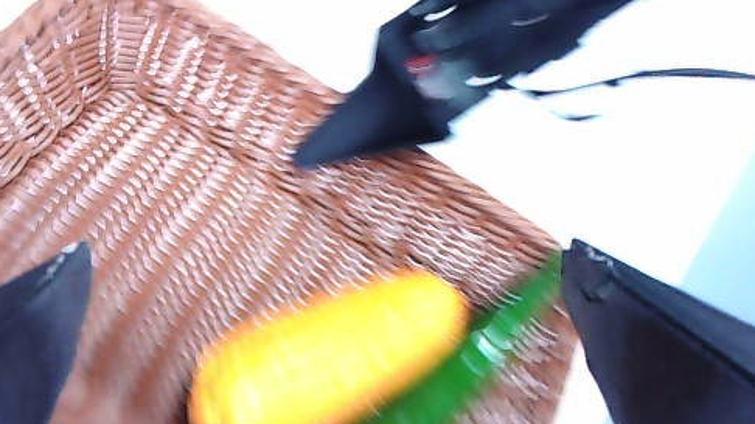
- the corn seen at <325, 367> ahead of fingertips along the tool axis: 12.5 cm
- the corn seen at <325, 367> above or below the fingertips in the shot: below
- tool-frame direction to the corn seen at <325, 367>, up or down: down
